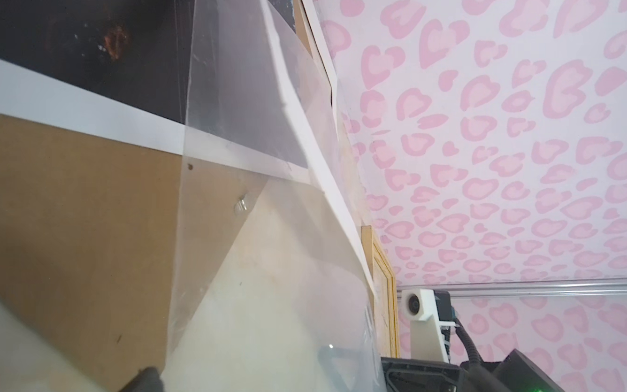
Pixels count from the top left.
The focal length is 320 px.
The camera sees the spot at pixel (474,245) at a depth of 85.1 cm.
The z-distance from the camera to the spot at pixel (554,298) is 90.7 cm.
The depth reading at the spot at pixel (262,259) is 24.5 cm.
